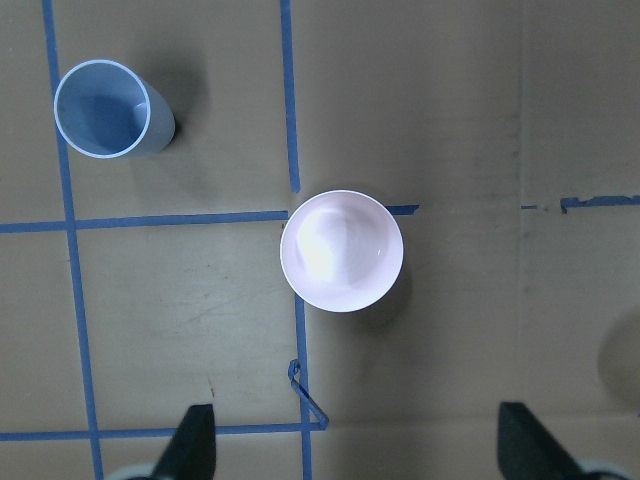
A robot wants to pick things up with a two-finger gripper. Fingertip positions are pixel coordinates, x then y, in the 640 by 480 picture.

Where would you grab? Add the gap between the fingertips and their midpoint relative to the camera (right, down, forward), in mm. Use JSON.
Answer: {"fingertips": [[105, 163], [129, 63]], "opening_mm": 90, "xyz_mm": [-181, -110, 405]}

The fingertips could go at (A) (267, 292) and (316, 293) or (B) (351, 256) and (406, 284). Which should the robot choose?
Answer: B

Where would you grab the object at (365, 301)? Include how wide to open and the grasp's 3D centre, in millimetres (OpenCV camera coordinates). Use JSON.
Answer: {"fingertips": [[358, 244], [408, 236]], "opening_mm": 50, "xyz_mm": [60, 1, 471]}

